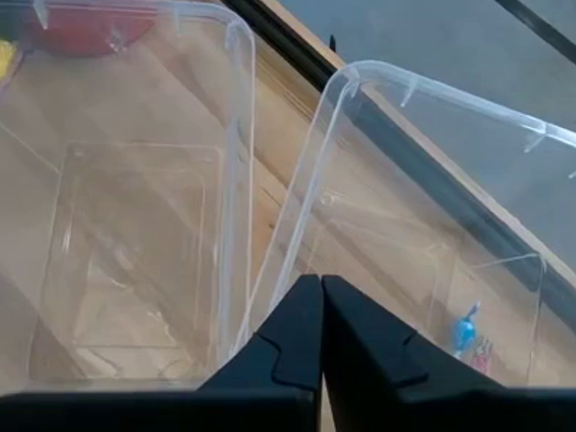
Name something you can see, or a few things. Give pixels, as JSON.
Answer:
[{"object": "clear plastic bins", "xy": [58, 228]}]

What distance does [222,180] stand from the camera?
417 mm

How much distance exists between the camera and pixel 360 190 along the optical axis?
0.428 metres

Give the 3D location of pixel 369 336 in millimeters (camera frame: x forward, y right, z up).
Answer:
(73, 13, -19)

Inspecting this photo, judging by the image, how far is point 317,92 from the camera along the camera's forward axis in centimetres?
45.8

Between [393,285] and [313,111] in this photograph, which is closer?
[393,285]

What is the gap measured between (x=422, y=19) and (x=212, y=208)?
4.842 ft

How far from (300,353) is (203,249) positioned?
33.5 cm

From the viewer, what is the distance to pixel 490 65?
1.570 m

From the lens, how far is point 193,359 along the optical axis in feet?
1.194

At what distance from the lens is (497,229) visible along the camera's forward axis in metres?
0.422

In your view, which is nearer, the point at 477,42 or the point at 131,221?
the point at 131,221

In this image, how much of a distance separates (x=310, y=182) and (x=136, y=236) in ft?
0.642

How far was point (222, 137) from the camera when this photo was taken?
17.02 inches

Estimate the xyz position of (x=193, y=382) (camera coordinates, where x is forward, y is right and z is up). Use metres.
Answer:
(0.358, -0.073, -0.128)

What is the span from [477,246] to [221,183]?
236 millimetres

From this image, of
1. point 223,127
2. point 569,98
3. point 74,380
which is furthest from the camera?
point 569,98

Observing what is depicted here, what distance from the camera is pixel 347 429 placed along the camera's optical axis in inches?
3.13
